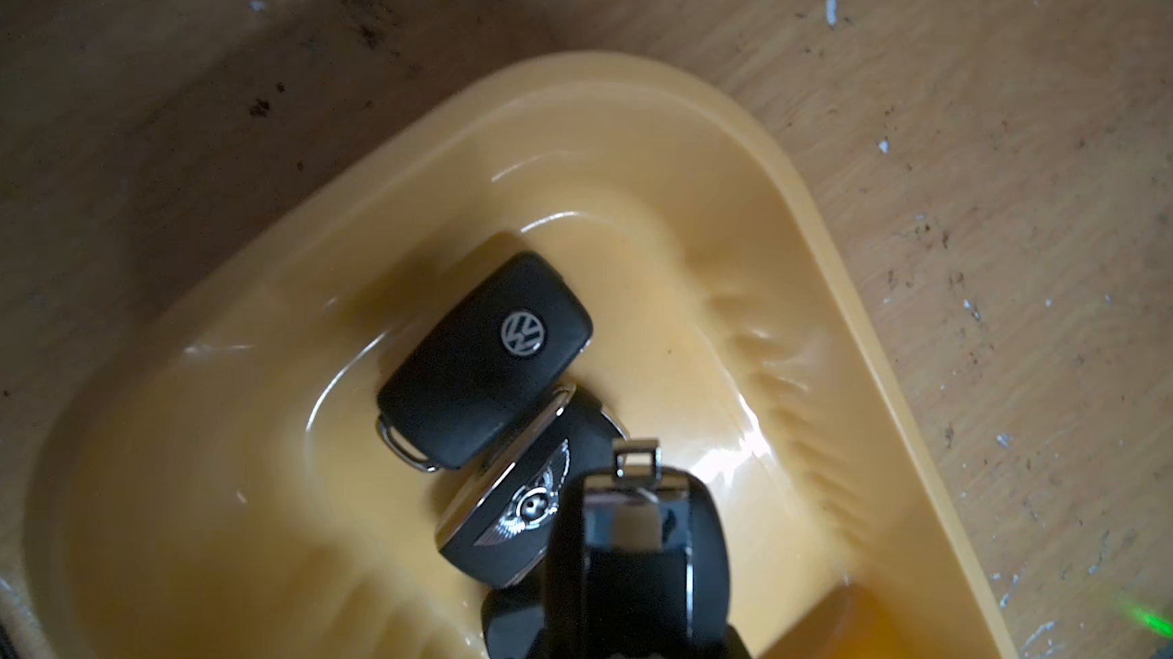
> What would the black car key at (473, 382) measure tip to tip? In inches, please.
2.8 inches
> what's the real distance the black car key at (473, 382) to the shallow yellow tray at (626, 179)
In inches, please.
2.7 inches
